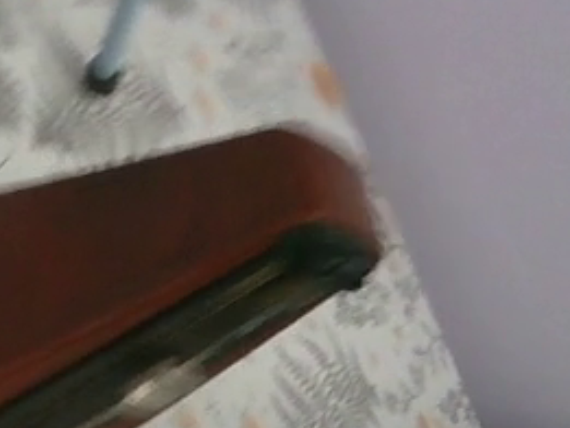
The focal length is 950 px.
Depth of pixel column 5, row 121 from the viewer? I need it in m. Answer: Approximately 0.450 m.
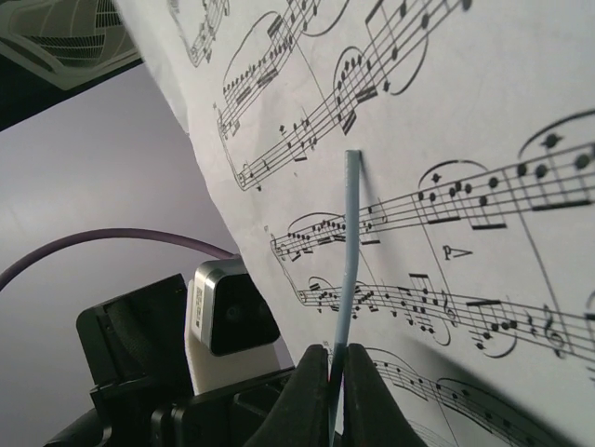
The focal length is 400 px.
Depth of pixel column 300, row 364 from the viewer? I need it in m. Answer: Approximately 0.081 m.
